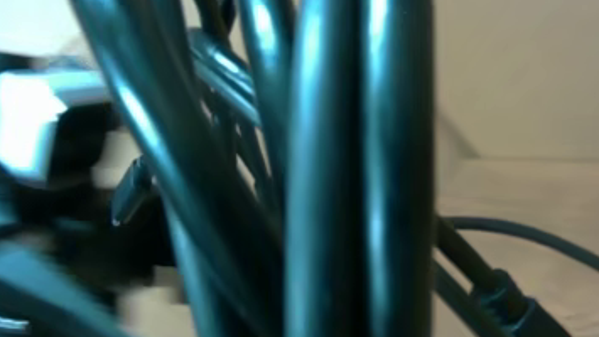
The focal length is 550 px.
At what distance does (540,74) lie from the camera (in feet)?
2.565

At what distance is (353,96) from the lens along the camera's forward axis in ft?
0.198

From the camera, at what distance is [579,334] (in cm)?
62.7

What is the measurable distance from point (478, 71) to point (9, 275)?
0.819 m

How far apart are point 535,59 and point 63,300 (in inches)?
28.99

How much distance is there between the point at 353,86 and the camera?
60mm

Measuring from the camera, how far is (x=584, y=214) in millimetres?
770

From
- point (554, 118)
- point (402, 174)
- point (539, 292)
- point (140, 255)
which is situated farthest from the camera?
point (554, 118)

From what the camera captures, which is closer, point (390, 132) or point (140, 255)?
point (390, 132)

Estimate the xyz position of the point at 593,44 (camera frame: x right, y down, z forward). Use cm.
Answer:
(37.0, -15.7, 67.0)

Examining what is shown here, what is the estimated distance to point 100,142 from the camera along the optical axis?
245mm

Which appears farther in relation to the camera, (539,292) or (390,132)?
(539,292)

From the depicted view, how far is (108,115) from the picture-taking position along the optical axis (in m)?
0.239

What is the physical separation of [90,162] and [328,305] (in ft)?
0.702

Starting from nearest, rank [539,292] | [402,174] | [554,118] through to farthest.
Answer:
1. [402,174]
2. [539,292]
3. [554,118]

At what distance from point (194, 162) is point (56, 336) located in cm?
18.4

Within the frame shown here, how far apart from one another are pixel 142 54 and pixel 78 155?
0.193 meters

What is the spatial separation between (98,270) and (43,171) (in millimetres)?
54

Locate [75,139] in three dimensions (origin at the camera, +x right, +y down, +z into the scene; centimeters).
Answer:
(-9.3, -1.2, 23.7)

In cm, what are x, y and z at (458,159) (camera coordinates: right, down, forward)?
(34.4, -2.0, 116.3)

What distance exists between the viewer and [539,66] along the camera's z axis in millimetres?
773

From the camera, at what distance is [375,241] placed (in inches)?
2.31

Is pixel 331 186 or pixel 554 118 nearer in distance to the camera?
pixel 331 186
